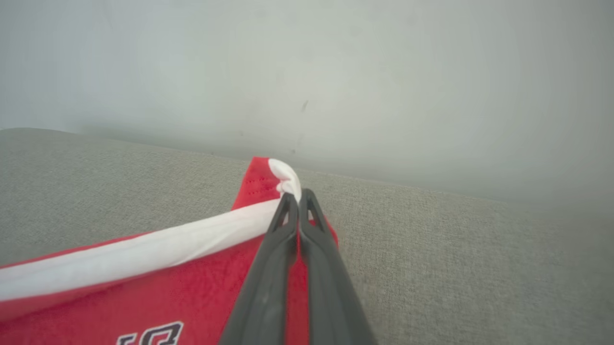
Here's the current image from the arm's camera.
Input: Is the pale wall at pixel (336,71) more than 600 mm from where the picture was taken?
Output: no
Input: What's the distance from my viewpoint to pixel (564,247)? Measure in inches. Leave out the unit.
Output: 5.8
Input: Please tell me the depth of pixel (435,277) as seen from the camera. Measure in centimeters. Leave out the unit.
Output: 14.4
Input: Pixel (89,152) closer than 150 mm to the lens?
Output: no
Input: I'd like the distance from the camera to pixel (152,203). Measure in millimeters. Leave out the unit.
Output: 218
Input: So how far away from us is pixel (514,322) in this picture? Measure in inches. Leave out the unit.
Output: 4.8
